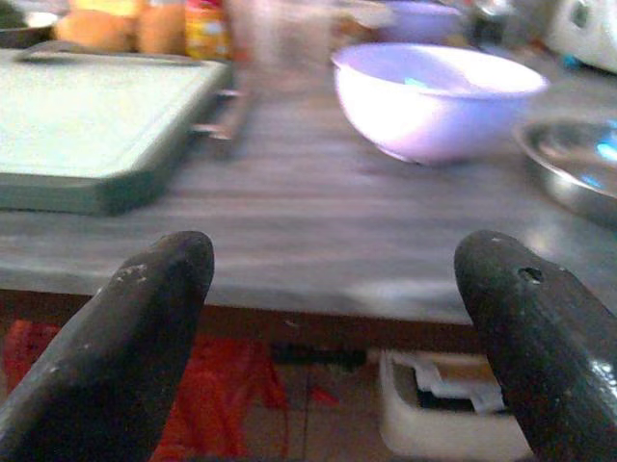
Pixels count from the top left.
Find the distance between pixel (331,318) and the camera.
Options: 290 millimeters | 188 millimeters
188 millimeters
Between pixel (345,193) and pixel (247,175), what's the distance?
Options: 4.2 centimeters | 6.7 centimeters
6.7 centimeters
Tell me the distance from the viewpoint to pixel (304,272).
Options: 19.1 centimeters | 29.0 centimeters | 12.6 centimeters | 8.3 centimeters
19.1 centimeters
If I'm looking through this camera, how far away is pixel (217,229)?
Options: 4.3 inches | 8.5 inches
8.5 inches
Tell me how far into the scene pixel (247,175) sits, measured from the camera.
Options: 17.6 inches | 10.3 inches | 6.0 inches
10.3 inches
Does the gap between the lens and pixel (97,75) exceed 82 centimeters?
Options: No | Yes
No
